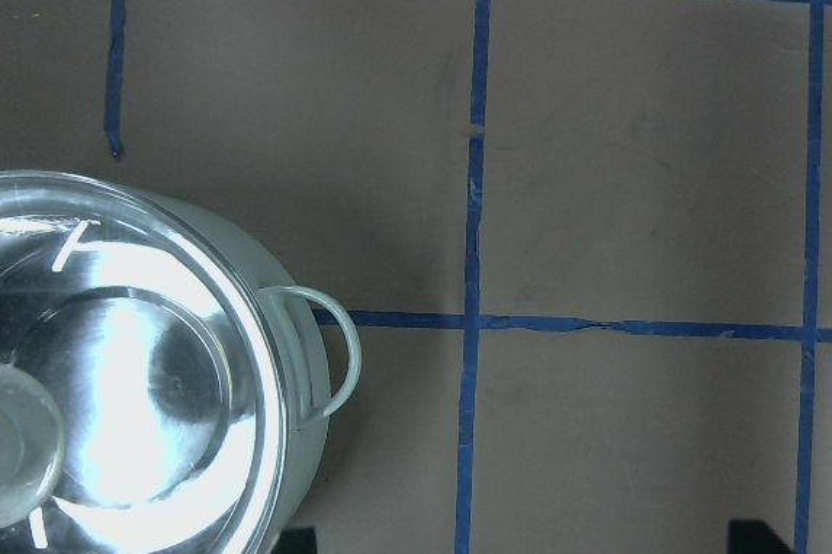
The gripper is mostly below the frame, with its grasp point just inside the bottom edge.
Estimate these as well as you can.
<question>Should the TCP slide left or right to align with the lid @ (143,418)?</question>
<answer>Left.</answer>
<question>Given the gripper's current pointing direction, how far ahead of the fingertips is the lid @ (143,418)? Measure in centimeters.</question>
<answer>About 24.5 centimeters along the axis.</answer>
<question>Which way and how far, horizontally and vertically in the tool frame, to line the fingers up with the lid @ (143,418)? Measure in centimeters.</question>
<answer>Move 20.9 centimeters to the left and 4.4 centimeters down.</answer>
